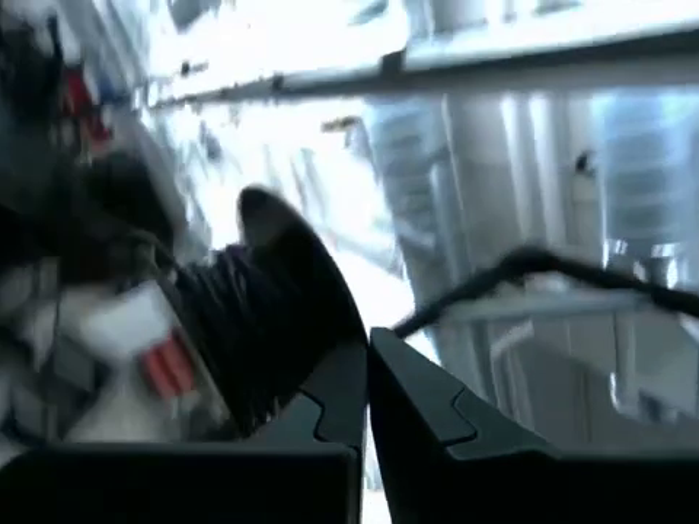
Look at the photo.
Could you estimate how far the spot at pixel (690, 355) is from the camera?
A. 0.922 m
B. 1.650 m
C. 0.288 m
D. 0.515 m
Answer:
B.
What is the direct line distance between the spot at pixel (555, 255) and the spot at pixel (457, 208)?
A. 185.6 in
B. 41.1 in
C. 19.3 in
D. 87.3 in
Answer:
D.
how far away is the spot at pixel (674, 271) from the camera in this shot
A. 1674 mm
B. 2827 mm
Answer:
A.
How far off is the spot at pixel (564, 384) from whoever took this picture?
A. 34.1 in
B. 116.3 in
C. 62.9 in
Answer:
B.
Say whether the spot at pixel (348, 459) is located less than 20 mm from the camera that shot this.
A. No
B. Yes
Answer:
A.
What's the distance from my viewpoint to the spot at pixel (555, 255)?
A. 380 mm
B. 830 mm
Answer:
B.
